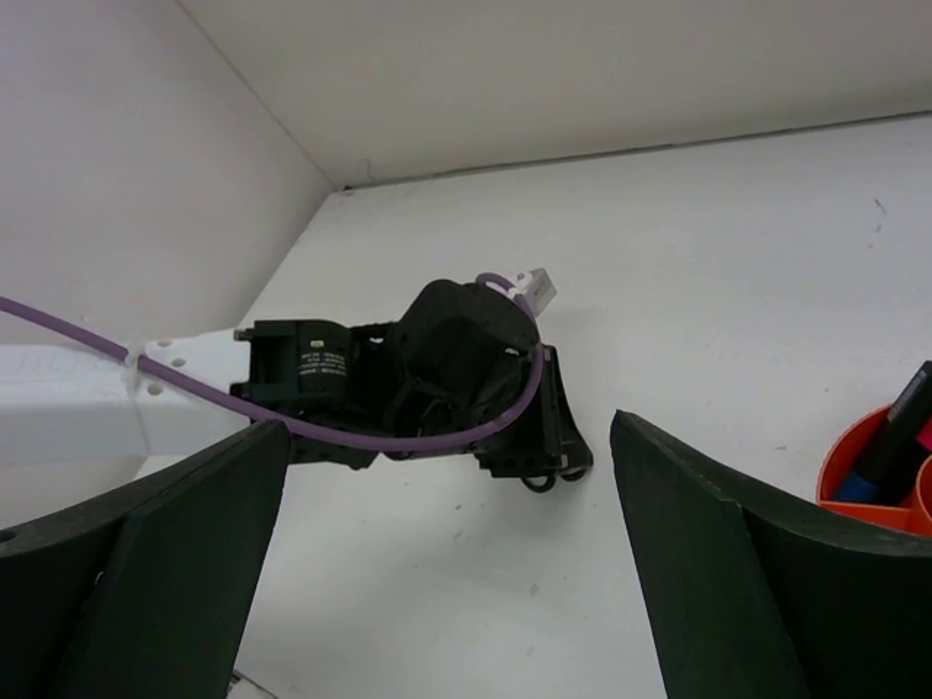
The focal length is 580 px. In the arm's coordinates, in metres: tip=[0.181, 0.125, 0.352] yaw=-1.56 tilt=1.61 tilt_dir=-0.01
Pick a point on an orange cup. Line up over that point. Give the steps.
Orange cup: pixel (833, 466)
Spot straight below the gripper: (692, 695)
Error right in the picture ~ 0.121 m
Error up in the picture ~ 0.091 m
Picture right, in the arm's axes = (cos(yaw), sin(yaw)) = (cos(-1.56), sin(-1.56)) = (0.011, -1.000)
Picture up, in the arm's axes = (-sin(yaw), cos(yaw)) = (1.000, 0.011)
Move = error right * picture right + error up * picture up = 0.121 * (0.011, -1.000) + 0.091 * (1.000, 0.011) = (0.092, -0.120) m
New position = tip + move = (0.181, 0.125) + (0.092, -0.120) = (0.273, 0.005) m
Length of the move = sqrt(0.092**2 + (-0.120)**2) = 0.151 m
Lined up before the move (within 0.02 m)? 0.151 >= 0.02, so no
